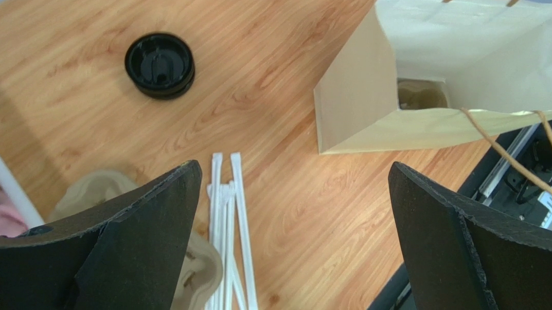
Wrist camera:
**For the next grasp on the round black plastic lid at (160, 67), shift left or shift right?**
It's left for the round black plastic lid at (160, 67).

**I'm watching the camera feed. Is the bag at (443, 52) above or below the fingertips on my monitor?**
In the image, the bag at (443, 52) is above the fingertips.

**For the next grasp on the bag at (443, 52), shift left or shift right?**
It's right for the bag at (443, 52).

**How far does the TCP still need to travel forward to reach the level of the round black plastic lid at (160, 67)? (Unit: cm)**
That'd be 28.4 cm.

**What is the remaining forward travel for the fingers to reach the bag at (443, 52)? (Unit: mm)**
Looks like 279 mm.

